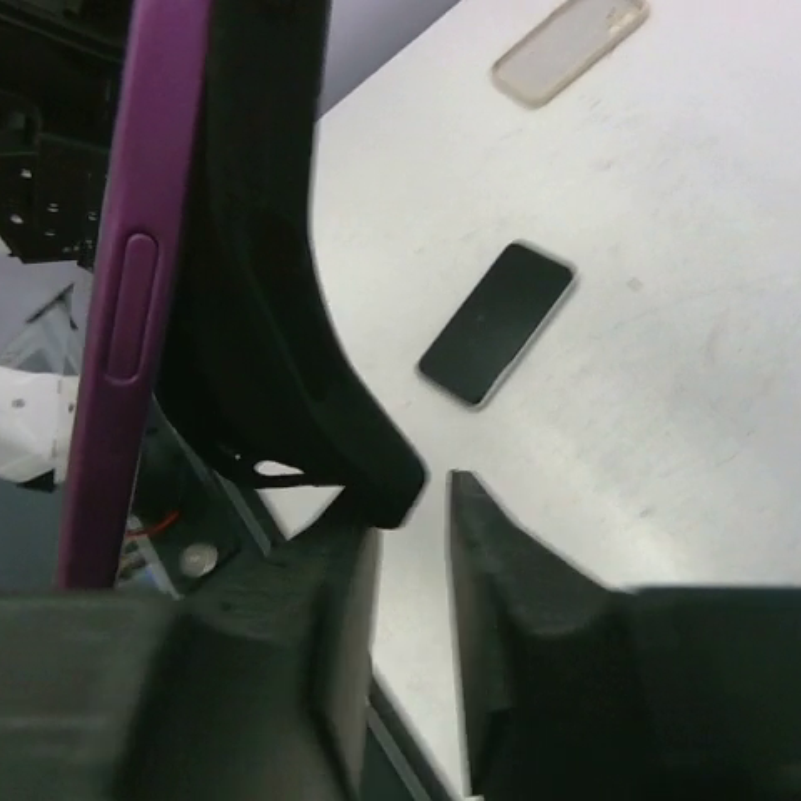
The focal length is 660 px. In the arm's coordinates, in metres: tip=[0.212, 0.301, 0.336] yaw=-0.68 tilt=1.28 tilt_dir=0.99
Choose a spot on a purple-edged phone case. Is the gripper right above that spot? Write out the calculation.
Purple-edged phone case: at (137, 259)
Where the gripper would land: (415, 480)
Error right in the image ~ 0.004 m
Error up in the image ~ -0.005 m (measured in the arm's xy plane; from this camera angle, the point appears above the landing spot)
Image right, in the arm's axes = (cos(yaw), sin(yaw)) = (cos(-0.68), sin(-0.68)) = (0.778, -0.629)
Image up, in the arm's axes = (-sin(yaw), cos(yaw)) = (0.629, 0.778)
Move = error right * image right + error up * image up = 0.004 * (0.778, -0.629) + (-0.005) * (0.629, 0.778) = (0.000, -0.006) m
Goal = tip + move = (0.212, 0.301) + (0.000, -0.006) = (0.212, 0.295) m
Length of the move = sqrt(0.000**2 + (-0.006)**2) = 0.006 m
Lined up (within 0.02 m)? 0.006 < 0.02, so yes
